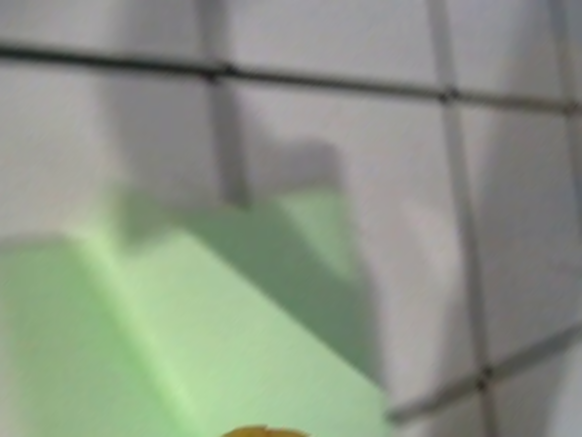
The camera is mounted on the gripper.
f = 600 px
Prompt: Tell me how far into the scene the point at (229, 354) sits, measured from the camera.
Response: Its depth is about 14.0 centimetres.

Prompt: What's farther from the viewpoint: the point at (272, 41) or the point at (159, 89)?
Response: The point at (272, 41) sits farther back.

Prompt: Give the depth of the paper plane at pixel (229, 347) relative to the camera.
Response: Close to 14.0 centimetres.

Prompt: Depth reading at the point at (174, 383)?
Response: 12.9 centimetres.

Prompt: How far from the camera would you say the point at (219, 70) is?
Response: About 14.8 centimetres from the camera.

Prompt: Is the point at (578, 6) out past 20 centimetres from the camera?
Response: yes

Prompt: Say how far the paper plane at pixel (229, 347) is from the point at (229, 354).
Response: My estimate is 0.2 centimetres.

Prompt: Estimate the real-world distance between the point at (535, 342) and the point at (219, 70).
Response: Estimated: 17.0 centimetres.

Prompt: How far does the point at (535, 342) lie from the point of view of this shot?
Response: About 24.0 centimetres from the camera.

